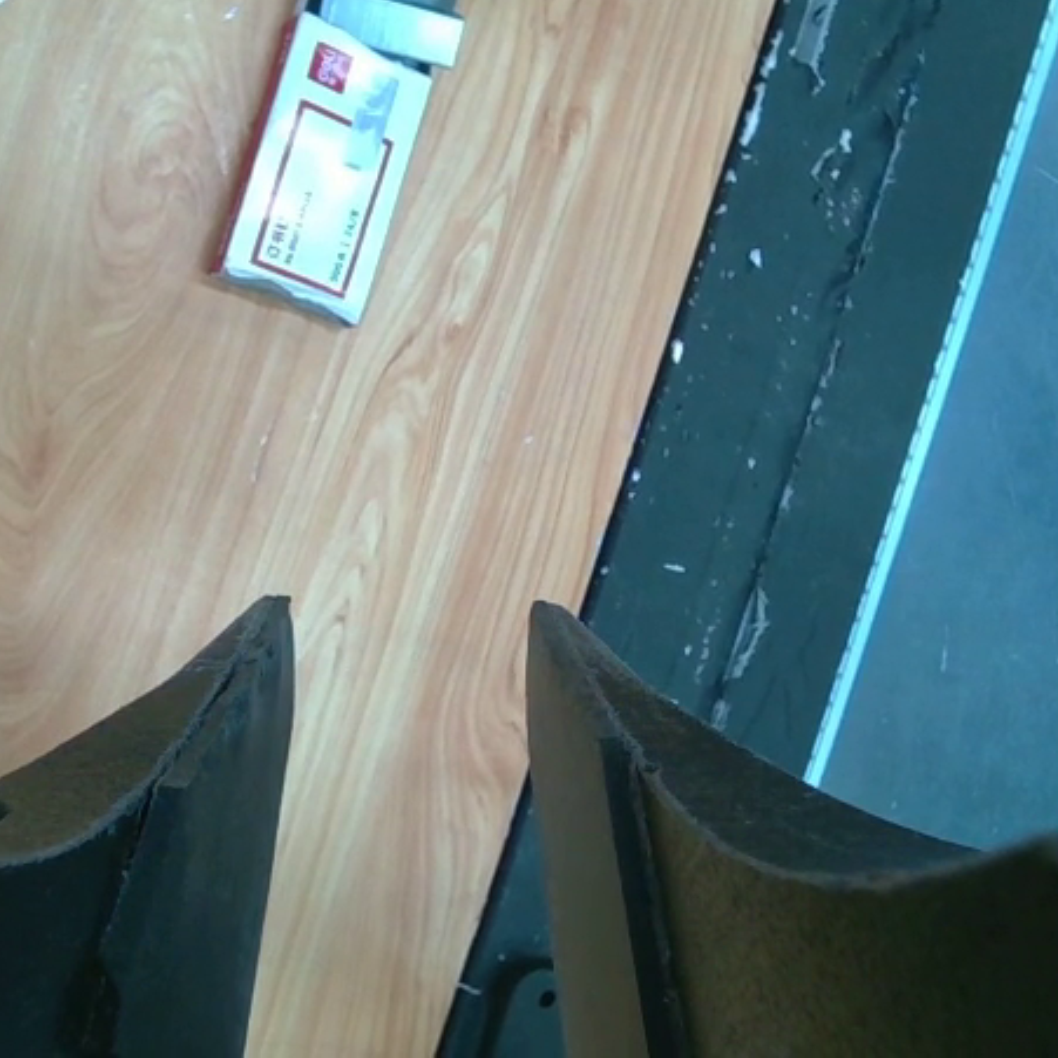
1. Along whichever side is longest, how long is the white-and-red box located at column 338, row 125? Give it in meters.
~0.066 m
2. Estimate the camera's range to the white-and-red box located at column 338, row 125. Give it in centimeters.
~25.5 cm
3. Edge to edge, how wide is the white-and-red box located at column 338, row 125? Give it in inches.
~1.5 in
